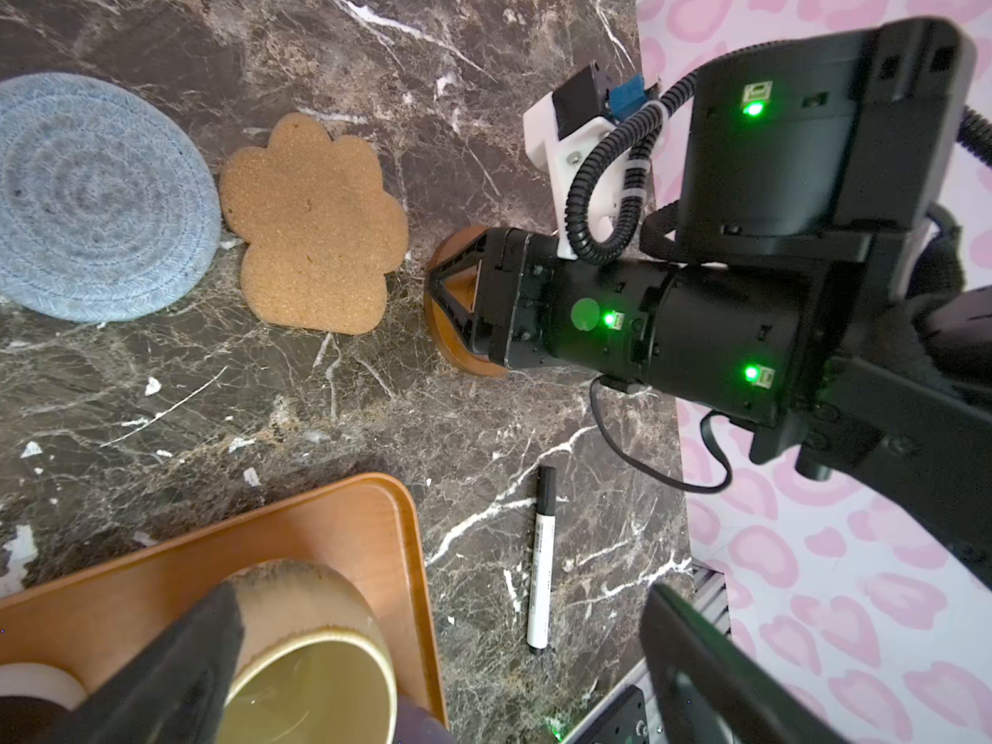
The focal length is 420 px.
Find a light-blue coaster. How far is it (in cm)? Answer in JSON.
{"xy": [78, 197], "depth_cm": 19.7}
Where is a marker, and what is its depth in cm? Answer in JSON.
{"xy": [546, 484], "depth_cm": 36.3}
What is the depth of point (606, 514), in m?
0.42
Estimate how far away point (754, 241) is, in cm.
14.4
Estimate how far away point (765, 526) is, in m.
0.52
